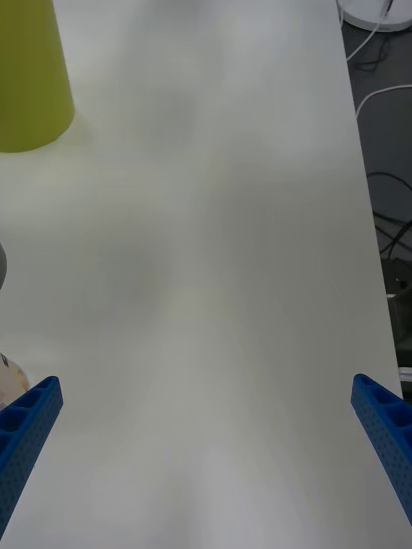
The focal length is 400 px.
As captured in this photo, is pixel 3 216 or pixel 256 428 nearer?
pixel 256 428

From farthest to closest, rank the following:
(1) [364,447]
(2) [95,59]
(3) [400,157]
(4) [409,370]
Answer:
(3) [400,157] → (4) [409,370] → (2) [95,59] → (1) [364,447]

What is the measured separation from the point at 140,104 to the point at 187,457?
1.715ft

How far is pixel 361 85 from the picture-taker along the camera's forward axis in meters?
2.079

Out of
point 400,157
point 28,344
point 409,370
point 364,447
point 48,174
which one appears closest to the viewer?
point 364,447

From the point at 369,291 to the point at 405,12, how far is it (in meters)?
2.736

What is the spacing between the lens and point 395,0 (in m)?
2.476

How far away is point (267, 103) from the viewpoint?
63.4cm

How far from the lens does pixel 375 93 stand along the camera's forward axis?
2.032 metres

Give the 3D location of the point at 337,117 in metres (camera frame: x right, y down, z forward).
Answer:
(0.207, -0.248, 0.619)

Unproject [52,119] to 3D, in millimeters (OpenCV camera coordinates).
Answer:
(-219, -221, 563)

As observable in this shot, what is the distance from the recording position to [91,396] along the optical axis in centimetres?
38.9

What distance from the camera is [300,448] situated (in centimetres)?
36.3

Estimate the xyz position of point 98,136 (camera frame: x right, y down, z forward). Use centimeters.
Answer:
(-16.0, -20.6, 59.1)

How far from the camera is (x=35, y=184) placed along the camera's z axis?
0.541m

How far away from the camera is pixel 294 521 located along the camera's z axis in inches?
13.08

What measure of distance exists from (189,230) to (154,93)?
0.290m

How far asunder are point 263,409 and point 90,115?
0.505 meters

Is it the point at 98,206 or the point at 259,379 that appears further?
the point at 98,206

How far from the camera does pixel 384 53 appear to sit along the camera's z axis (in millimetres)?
2248

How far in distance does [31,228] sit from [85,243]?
7.7 cm

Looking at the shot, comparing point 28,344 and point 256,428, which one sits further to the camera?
point 28,344

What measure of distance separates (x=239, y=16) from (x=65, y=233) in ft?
1.966
